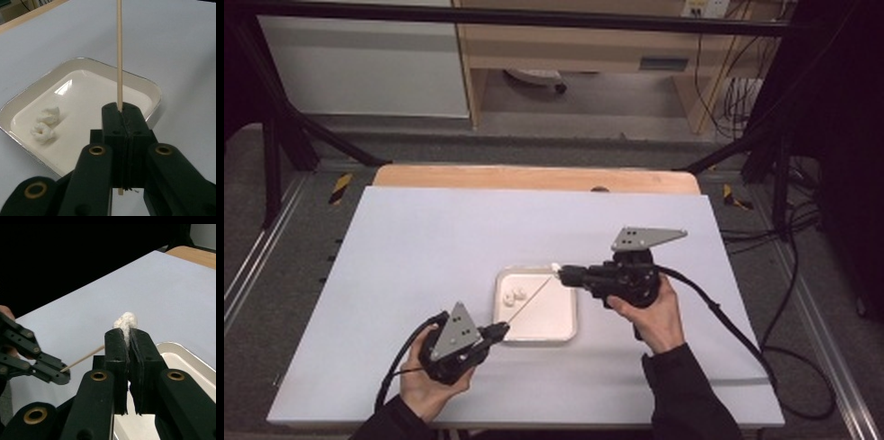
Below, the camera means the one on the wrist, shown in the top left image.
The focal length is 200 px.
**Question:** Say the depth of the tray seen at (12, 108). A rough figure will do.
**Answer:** 23 cm.

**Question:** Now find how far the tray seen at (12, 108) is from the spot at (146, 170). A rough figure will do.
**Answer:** 20 cm.

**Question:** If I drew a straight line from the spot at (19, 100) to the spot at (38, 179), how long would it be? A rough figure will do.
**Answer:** 20 cm.

